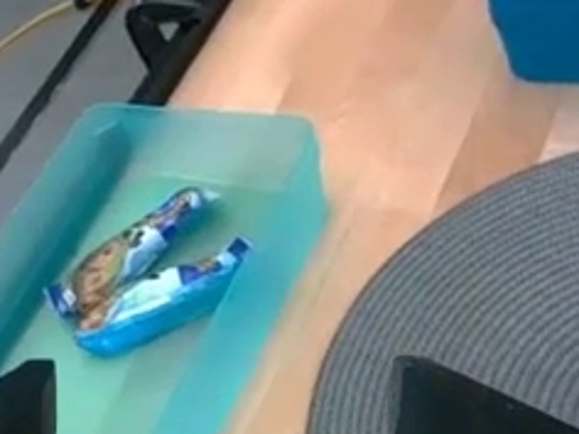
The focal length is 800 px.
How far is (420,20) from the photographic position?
24.70 inches

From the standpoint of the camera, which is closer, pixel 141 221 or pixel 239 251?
pixel 239 251

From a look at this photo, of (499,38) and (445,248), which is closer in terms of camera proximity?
(445,248)

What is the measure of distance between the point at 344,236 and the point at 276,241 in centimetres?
6.1

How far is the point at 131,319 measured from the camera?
489 millimetres

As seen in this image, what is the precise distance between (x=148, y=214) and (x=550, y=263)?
247mm

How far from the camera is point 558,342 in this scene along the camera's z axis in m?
0.429

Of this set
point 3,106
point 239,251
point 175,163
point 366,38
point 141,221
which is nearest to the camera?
point 239,251

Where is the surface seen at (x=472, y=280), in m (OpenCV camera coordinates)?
(0.097, 0.036, 0.467)

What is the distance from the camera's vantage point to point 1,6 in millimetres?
2889

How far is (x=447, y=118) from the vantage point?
556 millimetres

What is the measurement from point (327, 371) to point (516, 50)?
0.240m

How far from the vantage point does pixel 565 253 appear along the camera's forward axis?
462 mm

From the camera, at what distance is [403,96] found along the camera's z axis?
0.579m

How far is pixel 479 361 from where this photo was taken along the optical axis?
433 mm

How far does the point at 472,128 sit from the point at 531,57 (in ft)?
0.179

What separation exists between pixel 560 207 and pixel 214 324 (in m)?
0.208

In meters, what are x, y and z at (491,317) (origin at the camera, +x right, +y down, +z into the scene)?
(0.104, 0.054, 0.449)

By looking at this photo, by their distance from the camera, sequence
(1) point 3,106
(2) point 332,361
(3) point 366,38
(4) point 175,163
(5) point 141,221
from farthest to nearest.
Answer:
(1) point 3,106 > (3) point 366,38 > (4) point 175,163 > (5) point 141,221 > (2) point 332,361

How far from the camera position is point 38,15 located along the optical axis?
108.03 inches

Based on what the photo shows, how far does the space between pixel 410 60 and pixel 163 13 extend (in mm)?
227

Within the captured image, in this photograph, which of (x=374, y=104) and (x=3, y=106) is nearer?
(x=374, y=104)

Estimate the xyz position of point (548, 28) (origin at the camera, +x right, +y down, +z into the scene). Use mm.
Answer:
(148, -111, 516)
